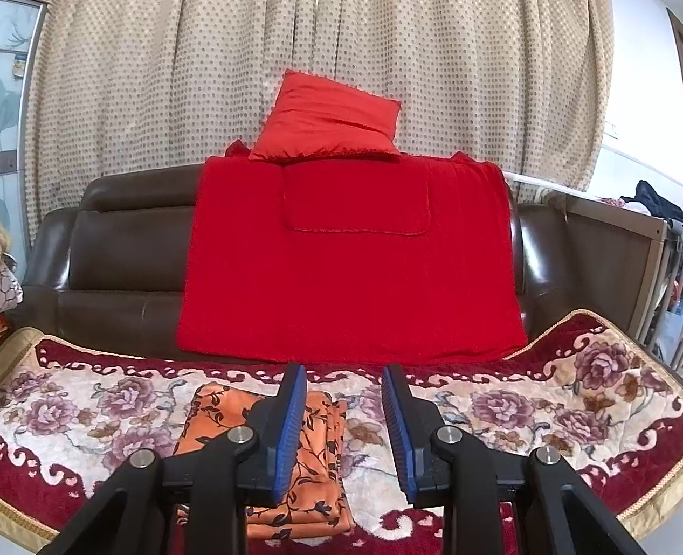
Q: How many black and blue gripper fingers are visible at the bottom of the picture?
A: Two gripper fingers are visible.
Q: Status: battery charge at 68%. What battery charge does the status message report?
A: The reported battery charge is 68%.
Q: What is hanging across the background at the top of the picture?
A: A beige patterned curtain.
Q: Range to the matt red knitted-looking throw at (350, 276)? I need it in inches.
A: Depth: 30.7 inches.
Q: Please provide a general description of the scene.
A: The scene shows an indoor seating area with a dark brown sofa partly draped in red fabric, with a red cushion on top and a patterned curtain behind it. In the foreground, a floral covering with a dark red border is spread out, and a folded orange cloth with a dark leafy pattern rests on it. Parts of a black and blue gripper extend into view from the bottom.
